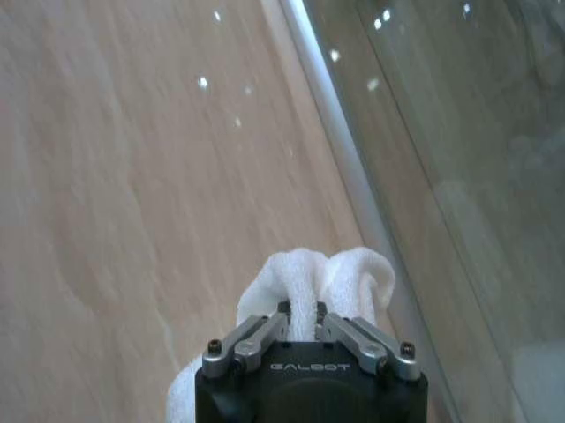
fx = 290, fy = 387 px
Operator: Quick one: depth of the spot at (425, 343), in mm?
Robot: Depth: 433 mm.
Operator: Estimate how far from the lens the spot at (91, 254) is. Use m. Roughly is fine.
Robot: Close to 0.20 m.
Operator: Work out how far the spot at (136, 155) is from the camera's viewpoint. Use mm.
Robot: Approximately 245 mm.
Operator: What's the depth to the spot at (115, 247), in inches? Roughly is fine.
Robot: Looks like 8 in.
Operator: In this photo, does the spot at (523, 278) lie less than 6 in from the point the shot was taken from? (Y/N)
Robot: N
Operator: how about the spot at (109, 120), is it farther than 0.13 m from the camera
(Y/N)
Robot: Y
